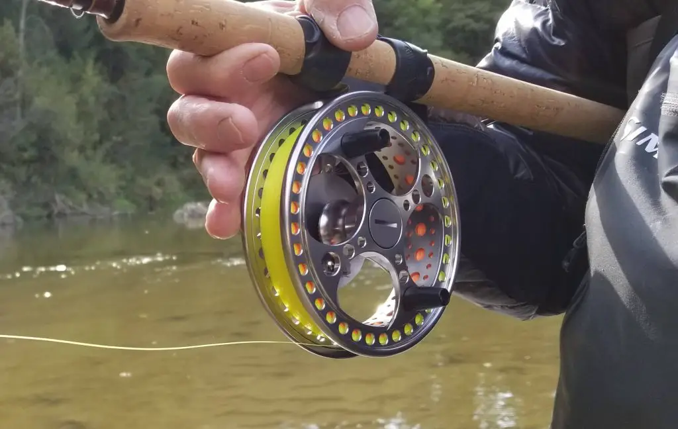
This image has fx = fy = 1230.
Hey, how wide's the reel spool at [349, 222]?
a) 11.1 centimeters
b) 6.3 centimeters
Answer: a) 11.1 centimeters
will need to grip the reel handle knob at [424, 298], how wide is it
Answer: 0.9 centimeters
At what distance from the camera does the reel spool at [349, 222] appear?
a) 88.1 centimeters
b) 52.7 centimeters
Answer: b) 52.7 centimeters
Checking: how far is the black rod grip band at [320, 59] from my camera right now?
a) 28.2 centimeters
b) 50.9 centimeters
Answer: b) 50.9 centimeters
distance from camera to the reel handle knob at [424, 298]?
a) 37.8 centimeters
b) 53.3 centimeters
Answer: b) 53.3 centimeters
